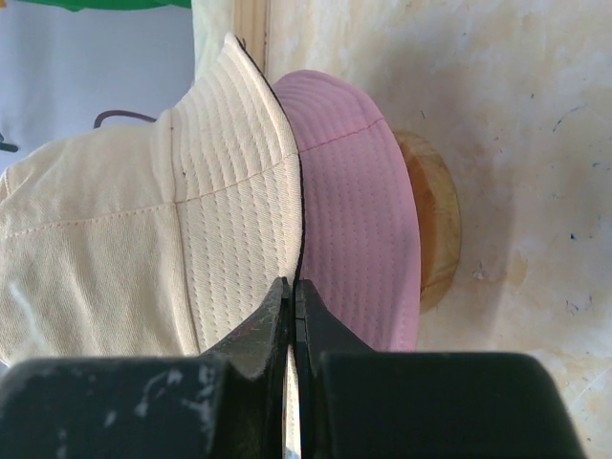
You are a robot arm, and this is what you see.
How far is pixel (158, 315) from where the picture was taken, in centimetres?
Roughly 16.1 centimetres.
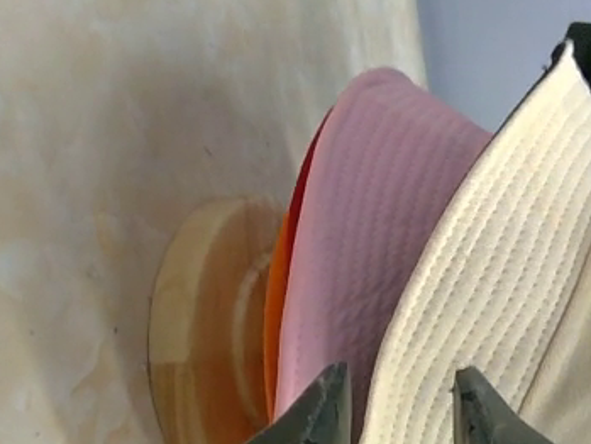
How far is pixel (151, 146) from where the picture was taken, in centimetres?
Roughly 30.4 centimetres.
